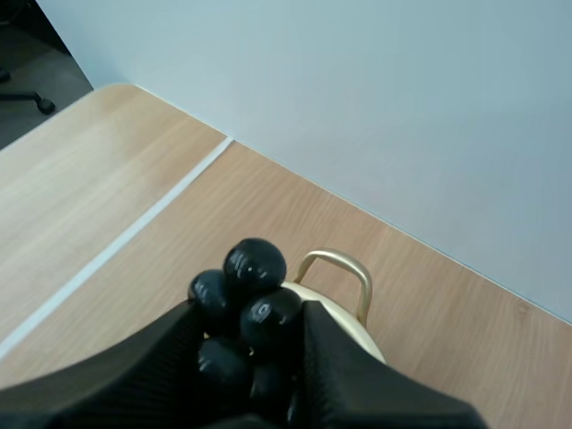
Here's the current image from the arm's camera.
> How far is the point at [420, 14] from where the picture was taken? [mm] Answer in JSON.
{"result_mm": 186}
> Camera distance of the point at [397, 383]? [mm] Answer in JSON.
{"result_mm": 64}
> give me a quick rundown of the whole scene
A dark gripper at the bottom of the frame is at a cluster of shiny black balls that look like grapes. Behind it, a pale round piece of cookware with a gold handle sits on a light wood-look surface with a white strip across it. There's a plain pale wall or panel at the back and part of a chair base on the floor at top left.
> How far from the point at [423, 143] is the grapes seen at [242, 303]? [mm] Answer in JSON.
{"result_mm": 186}
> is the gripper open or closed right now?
Looks closed around something
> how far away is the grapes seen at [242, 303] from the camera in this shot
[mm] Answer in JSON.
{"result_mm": 120}
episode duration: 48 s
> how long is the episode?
48 s
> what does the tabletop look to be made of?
Wood or wood-look laminate
